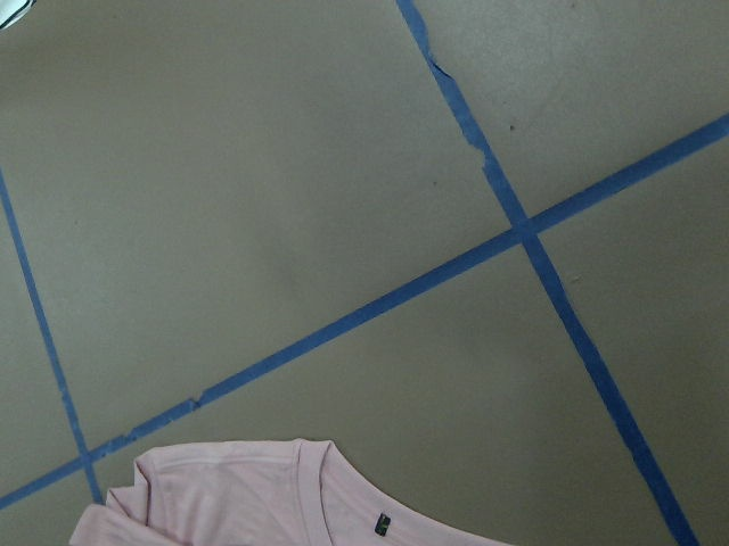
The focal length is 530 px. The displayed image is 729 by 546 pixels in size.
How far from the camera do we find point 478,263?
315 millimetres

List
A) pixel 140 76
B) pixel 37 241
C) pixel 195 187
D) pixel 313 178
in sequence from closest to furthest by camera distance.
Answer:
1. pixel 313 178
2. pixel 195 187
3. pixel 140 76
4. pixel 37 241

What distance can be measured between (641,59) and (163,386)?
38.7cm

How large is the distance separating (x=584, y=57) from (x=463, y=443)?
234 mm

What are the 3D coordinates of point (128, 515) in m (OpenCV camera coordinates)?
(-0.188, 0.193, 0.414)

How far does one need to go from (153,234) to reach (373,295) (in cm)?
19.4

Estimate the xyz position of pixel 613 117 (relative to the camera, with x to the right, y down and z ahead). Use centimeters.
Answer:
(13.6, -8.5, 29.0)

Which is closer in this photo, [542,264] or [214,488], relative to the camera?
[542,264]

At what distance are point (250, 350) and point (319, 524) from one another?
12.6cm

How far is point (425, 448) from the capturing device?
323 mm

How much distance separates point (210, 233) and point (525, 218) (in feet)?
0.747

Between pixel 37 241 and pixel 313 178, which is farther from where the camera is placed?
pixel 37 241

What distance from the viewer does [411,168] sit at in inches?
13.21

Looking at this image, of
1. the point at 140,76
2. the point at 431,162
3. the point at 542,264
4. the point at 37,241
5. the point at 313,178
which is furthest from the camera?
the point at 37,241

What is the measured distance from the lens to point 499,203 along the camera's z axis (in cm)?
31.3

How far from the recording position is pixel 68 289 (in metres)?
0.454

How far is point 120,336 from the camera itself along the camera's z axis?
427mm

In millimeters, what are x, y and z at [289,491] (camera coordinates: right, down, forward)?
(-52, 151, 359)

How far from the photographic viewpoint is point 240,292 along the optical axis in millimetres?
382

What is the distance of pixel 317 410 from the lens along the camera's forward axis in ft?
1.160

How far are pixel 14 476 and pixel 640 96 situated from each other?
57.3 centimetres

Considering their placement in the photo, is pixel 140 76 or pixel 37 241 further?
pixel 37 241

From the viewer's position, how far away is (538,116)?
1.003 ft
